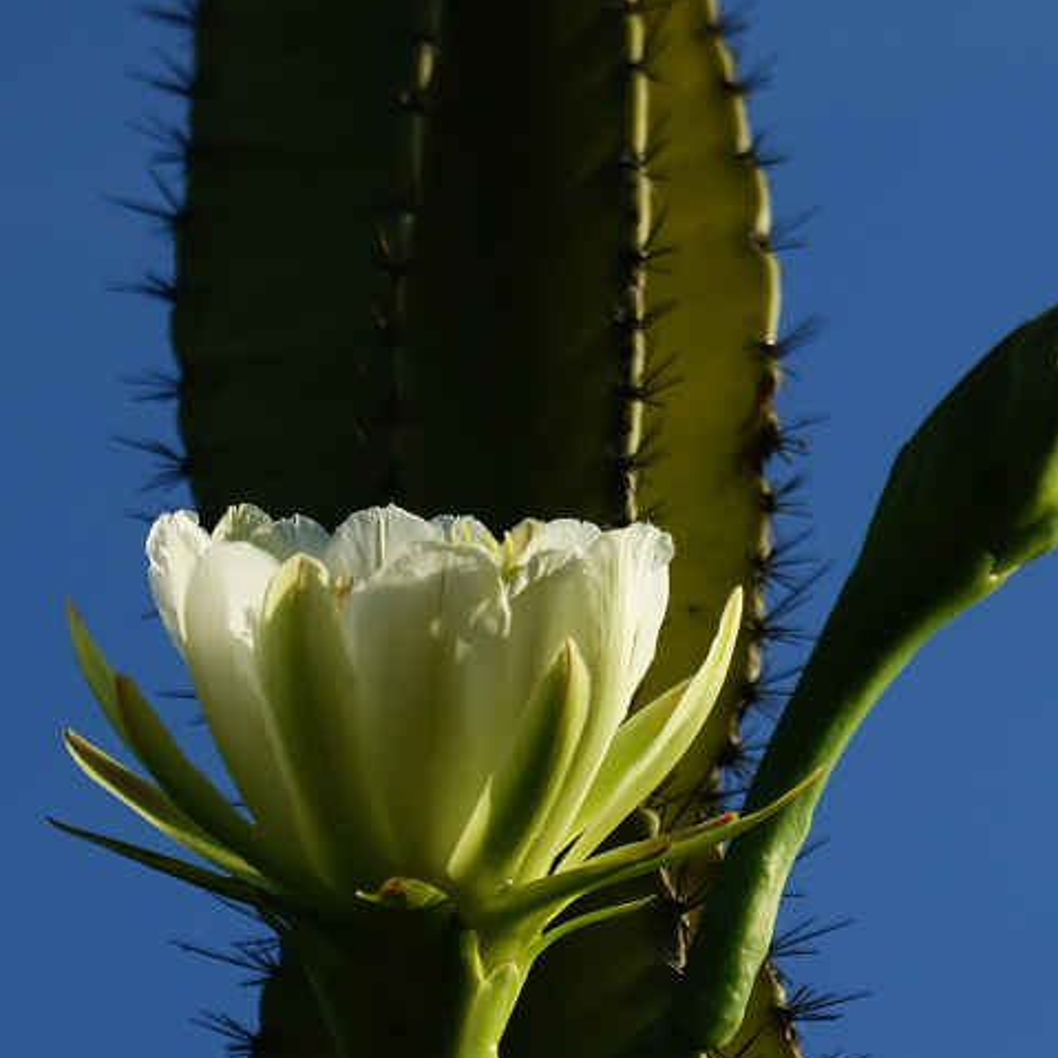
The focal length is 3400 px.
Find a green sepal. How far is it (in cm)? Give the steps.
Position in the image: (621, 869)
Endpoints: (478, 924), (811, 785)
Size in pixels = √((811 - 478)² + (924 - 785)²) = 361 px
Actual size ≈ 4.8 cm
Distance = focal length × actual size / size in pixels = 3400 × 4.8 / 361 = 45.2 cm
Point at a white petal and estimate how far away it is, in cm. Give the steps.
Position in the image: (604, 630)
Endpoints: (544, 866), (604, 531)
Size in pixels = √((604 - 544)² + (866 - 531)²) = 340 px
Actual size ≈ 4.5 cm
Distance = focal length × actual size / size in pixels = 3400 × 4.5 / 340 = 45.0 cm
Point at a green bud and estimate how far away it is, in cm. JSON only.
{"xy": [911, 593], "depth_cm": 53.0}
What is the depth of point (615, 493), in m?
0.551
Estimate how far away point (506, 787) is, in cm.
44.5
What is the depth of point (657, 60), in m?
0.588
